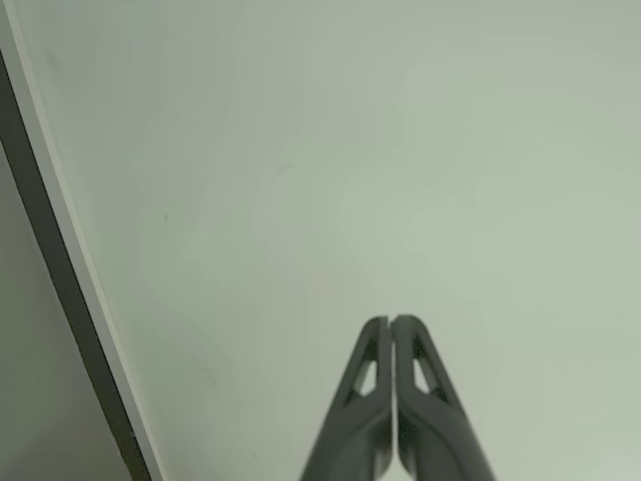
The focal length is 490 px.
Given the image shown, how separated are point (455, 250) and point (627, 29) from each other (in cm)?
32.5

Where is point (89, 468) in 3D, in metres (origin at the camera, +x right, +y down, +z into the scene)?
(-0.396, 0.392, 0.831)

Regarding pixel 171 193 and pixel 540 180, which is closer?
pixel 540 180

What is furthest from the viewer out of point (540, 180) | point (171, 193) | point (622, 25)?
point (171, 193)

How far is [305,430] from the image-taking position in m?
0.84

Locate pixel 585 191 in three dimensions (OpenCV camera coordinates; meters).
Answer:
(0.341, -0.064, 0.593)

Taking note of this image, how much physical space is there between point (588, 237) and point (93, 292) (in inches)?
28.28

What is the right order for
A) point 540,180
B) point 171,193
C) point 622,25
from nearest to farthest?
1. point 622,25
2. point 540,180
3. point 171,193

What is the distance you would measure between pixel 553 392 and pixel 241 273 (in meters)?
0.54

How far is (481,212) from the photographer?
628 millimetres

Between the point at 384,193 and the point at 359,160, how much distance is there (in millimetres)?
55

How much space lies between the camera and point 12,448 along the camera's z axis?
26.45 inches

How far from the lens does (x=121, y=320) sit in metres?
0.79

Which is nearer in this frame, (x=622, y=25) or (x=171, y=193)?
(x=622, y=25)

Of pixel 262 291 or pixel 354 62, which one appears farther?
pixel 262 291

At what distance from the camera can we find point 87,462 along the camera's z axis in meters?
0.83

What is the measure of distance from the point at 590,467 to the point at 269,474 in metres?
0.60

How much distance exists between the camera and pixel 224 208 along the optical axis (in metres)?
0.68

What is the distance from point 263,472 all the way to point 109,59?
28.59 inches

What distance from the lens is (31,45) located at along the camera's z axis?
0.62 metres

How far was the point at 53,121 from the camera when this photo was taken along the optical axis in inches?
26.05

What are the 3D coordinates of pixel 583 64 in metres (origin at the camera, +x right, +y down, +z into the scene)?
(0.300, -0.202, 0.537)

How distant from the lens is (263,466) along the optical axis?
0.89 m
